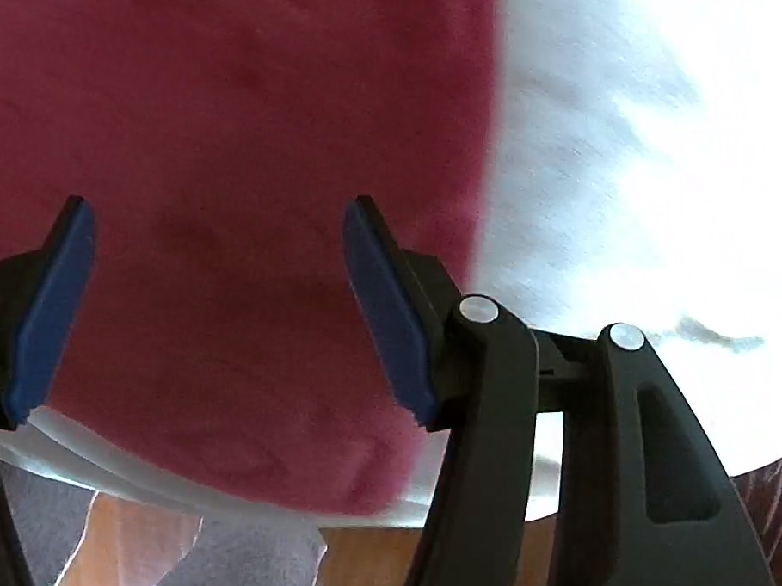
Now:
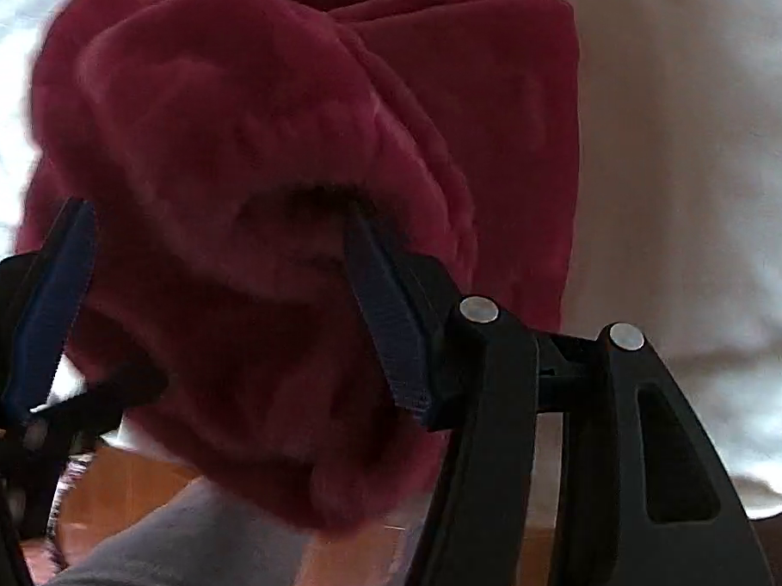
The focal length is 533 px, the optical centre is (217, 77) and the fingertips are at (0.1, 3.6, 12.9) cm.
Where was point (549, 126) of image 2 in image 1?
[470, 43]
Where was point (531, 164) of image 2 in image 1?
[448, 83]
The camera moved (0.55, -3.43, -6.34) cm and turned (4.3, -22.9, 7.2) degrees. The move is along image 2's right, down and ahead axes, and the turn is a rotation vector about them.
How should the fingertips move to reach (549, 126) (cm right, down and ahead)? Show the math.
Match in image 1: (470, 43)
Lens distortion: too large to triangulate
Depth ~ 16.8 cm
Right of the camera ~ 12.2 cm
Down from the camera ~ 1.8 cm
Offset = (right, down, depth) - fingertips = (12.2, 1.8, 16.8) - (0.1, 3.6, 12.9) = (12.1, -1.8, 3.9) cm
Between the fingers? no
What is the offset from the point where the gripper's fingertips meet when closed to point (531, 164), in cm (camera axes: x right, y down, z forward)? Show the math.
Match in image 1: (448, 83)
Lens distortion: too large to triangulate
Depth ~ 16.8 cm
Right of the camera ~ 11.4 cm
Down from the camera ~ 3.2 cm
Offset = (right, down, depth) - fingertips = (11.4, 3.2, 16.8) - (0.1, 3.6, 12.9) = (11.3, -0.4, 3.9) cm
Between the fingers? no
